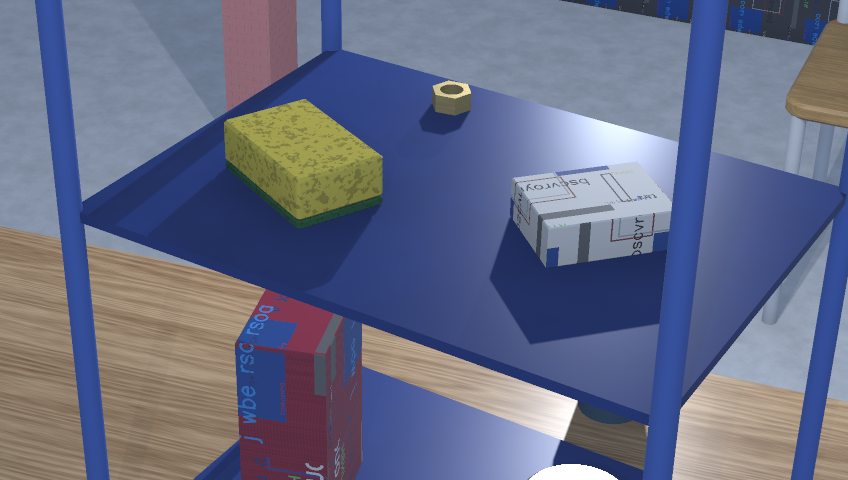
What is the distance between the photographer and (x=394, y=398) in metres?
1.39

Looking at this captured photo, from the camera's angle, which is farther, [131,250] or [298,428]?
[131,250]

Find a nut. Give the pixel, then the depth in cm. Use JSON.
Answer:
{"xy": [451, 98], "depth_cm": 119.0}

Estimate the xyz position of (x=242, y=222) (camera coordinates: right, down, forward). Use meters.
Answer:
(-0.114, -0.011, 1.062)

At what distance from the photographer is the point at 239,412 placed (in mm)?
1190

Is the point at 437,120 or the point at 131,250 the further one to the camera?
the point at 131,250

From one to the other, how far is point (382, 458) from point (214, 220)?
0.33 m

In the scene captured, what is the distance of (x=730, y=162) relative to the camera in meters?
1.14

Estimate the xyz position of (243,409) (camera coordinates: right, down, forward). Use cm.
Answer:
(-12.7, 11.9, 118.8)

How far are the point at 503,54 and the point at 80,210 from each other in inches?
124.40

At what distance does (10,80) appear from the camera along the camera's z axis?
157.34 inches

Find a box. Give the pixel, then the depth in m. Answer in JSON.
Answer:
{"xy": [591, 213], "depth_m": 1.023}

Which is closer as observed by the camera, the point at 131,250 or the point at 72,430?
the point at 72,430

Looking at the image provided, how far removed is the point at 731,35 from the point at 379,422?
311.7 cm

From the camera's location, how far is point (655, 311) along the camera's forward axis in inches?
38.69

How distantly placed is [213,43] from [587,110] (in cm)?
96.6

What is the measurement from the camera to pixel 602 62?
4.14 meters

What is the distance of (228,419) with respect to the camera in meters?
1.37

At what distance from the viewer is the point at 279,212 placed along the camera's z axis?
1.07m
